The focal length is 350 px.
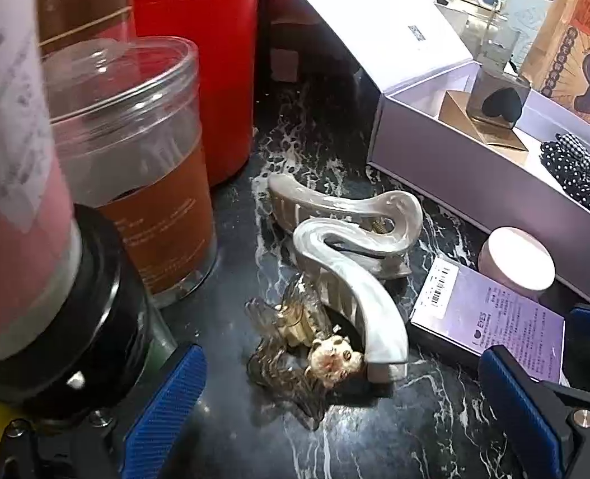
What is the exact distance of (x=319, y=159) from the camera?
0.26m

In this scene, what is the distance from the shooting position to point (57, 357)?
68 millimetres

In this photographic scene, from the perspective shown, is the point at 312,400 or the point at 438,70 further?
the point at 438,70

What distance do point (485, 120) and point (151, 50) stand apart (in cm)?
24.4

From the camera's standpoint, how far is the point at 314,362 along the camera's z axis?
0.12 metres

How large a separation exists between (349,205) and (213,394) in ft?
0.37

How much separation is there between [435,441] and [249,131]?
21.7cm

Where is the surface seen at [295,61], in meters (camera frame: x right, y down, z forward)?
(-0.004, -0.189, 0.333)

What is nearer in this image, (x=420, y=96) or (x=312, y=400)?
(x=312, y=400)

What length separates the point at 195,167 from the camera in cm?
13.7

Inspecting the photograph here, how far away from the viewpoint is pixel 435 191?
0.23 m

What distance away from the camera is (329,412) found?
136mm

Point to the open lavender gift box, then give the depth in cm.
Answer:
[453,170], 20.8 cm

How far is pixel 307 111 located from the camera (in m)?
0.31

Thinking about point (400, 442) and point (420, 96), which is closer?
point (400, 442)

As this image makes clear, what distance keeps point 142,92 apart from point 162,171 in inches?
1.28

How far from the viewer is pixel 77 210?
0.10 m

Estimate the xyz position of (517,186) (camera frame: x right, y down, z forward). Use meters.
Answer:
(0.137, -0.035, 0.180)
